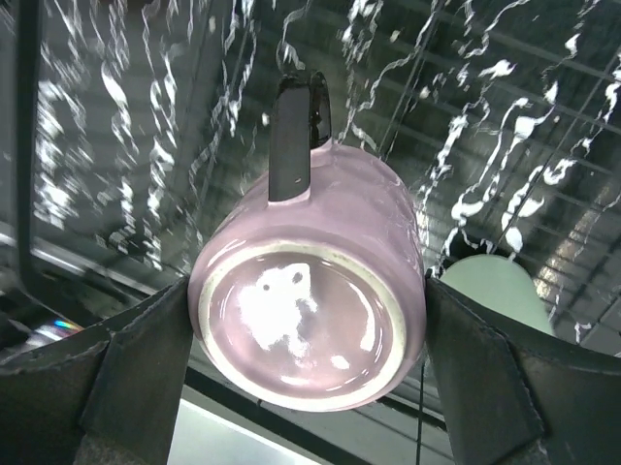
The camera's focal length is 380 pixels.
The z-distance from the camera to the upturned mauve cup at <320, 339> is 4.9 inches.
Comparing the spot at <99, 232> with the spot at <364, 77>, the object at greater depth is the spot at <99, 232>.
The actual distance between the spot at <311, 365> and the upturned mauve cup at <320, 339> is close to 0.5 inches.
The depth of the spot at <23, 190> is 9.4 inches.
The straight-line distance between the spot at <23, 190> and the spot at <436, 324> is 10.2 inches.
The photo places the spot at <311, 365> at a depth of 5.1 inches.
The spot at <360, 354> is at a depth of 4.9 inches.
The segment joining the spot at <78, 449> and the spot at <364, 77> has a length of 11.8 inches.
